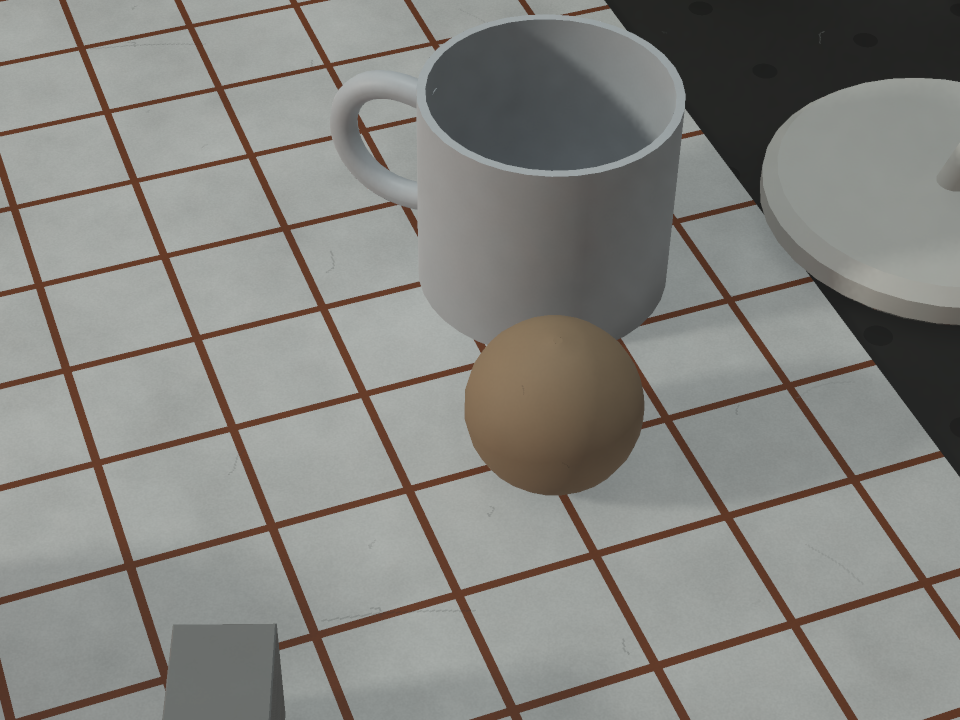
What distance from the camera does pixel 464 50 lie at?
667 millimetres

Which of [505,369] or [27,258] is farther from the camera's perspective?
[27,258]

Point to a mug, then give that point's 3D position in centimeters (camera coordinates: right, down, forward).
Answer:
[532,219], at (1.7, -4.5, 62.3)

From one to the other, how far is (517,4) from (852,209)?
0.195 metres

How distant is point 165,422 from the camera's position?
25.20 inches

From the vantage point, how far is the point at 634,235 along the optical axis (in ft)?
2.101

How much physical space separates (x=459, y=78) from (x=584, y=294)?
0.297 ft

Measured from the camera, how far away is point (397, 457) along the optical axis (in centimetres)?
63.0

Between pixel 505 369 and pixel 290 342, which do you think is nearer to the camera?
pixel 505 369

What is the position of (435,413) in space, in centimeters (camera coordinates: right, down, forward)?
(-1.5, 1.8, 64.5)

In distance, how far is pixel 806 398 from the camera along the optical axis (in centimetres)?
65.2

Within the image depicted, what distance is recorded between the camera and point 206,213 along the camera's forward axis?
71.7 centimetres

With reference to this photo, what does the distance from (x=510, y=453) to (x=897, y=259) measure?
0.573 feet

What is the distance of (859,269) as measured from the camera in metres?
0.675

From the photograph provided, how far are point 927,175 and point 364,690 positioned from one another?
29.6 centimetres

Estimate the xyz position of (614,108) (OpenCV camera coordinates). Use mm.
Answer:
(48, -90, 688)

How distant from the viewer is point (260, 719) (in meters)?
0.505

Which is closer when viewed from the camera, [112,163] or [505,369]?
[505,369]
